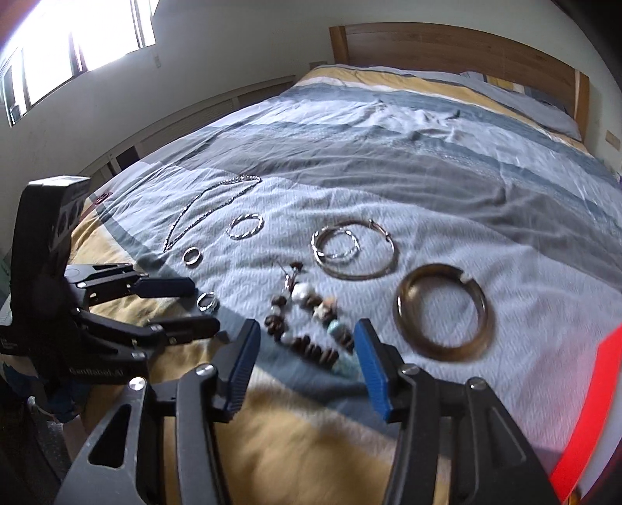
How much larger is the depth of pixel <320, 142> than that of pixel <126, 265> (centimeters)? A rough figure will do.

Roughly 21 cm

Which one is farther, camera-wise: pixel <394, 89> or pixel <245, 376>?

Pixel <394, 89>

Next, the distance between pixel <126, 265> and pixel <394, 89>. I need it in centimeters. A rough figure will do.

Roughly 119 cm

